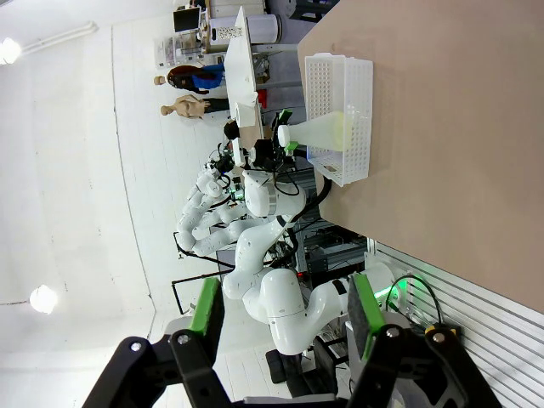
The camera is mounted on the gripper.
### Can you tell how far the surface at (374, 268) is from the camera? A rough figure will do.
90 cm

